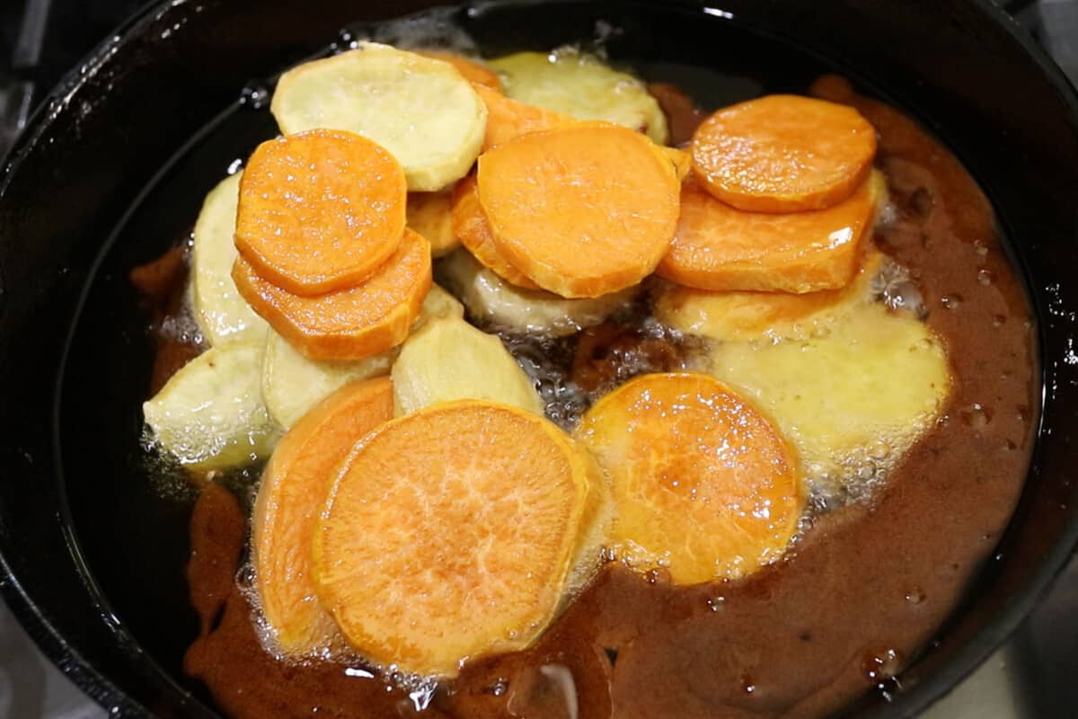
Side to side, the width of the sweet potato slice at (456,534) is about 2.7 in.
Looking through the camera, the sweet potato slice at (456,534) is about 13.4 in away.
